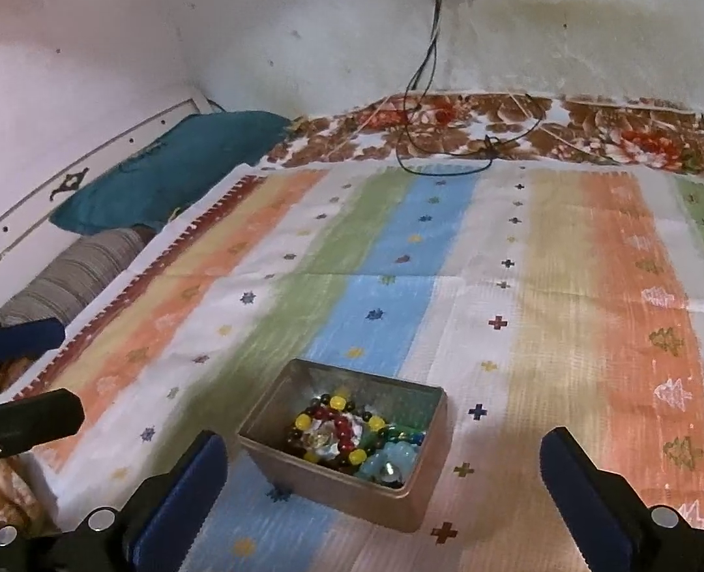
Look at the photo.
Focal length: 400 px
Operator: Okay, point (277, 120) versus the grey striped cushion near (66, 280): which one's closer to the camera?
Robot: the grey striped cushion near (66, 280)
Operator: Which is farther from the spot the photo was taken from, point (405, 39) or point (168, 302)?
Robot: point (405, 39)
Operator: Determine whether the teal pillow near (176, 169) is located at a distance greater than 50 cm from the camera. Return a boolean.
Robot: true
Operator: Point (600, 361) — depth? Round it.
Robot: ~33 cm
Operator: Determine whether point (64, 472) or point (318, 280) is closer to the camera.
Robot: point (64, 472)
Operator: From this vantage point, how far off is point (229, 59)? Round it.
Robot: ~119 cm
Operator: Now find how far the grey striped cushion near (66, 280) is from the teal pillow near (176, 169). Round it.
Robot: ~40 cm
